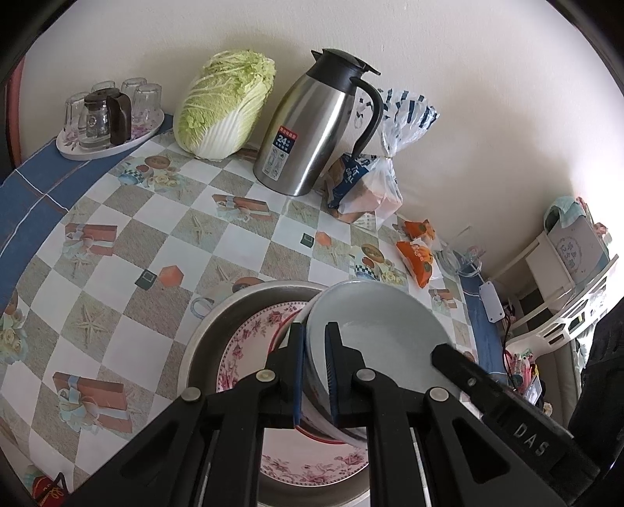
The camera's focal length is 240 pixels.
Can you tell me which is farther away, the white bowl at pixel (382, 324) or the steel thermos jug at pixel (312, 128)?
steel thermos jug
What's the range from the camera to the round metal basin at pixel (218, 324) (centimeters)?
18.9
Tell me the distance between the floral pink plate at pixel (249, 343) and the checkered tablecloth at pixel (156, 234). In centimeters, please.
19.5
In the actual world, the napa cabbage at pixel (222, 105) is how far from the round metal basin at pixel (218, 324) (centimeters)?
31.5
